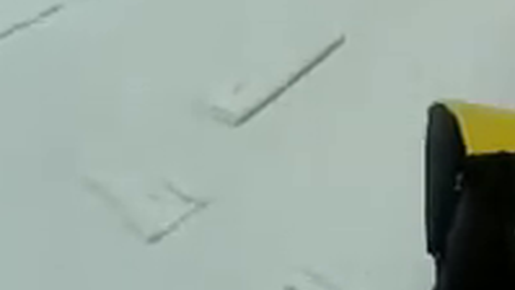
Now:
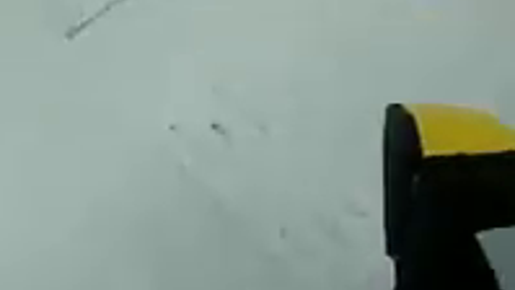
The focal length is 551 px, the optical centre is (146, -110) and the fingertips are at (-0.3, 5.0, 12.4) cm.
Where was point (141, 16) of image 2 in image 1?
[213, 222]
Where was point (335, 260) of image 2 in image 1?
out of view
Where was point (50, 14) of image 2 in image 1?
[128, 225]
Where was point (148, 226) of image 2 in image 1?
out of view
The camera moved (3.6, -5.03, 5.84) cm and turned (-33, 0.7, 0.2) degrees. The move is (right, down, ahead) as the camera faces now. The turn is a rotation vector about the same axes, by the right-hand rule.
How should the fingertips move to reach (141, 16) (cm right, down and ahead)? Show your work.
Match in image 1: (213, 222)
Lens distortion: too large to triangulate
Depth by eye ≈ 25.7 cm
Right of the camera = (x − centre x) × depth / focal length = (141 − 146) × 25.7 / 551 = -0.2 cm
Down from the camera = (y − centre y) × depth / focal length = (16 − (-110)) × 25.7 / 551 = 5.9 cm
From the fingertips = (right, down, depth) − fingertips = (-0.2, 5.9, 25.7) − (-0.3, 5.0, 12.4) = (0.1, 0.9, 13.3) cm
Between the fingers? no
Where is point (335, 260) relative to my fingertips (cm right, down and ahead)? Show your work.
Match in image 1: out of view, so can't triangulate
Depth by eye ≈ 16.7 cm
Right of the camera ≈ 7.3 cm
Down from the camera ≈ 14.2 cm
From the fingertips = (right, down, depth) − fingertips = (7.3, 14.2, 16.7) − (-0.3, 5.0, 12.4) = (7.6, 9.2, 4.3) cm
Between the fingers? no
